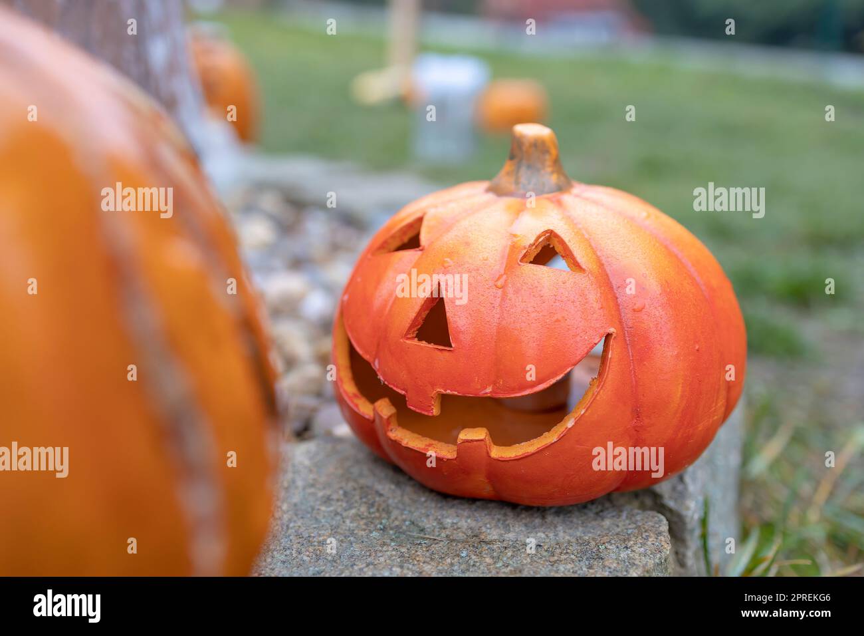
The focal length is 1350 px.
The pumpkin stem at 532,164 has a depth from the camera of 58.3 cm.
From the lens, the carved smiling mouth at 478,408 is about 60.0 cm away.
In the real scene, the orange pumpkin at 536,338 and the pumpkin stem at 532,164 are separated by 9.2 cm, point to point.
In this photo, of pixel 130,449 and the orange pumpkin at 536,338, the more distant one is the orange pumpkin at 536,338.
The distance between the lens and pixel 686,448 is 55.3 cm.
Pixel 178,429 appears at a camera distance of 40.0 cm.
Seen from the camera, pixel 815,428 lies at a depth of 84.5 cm.
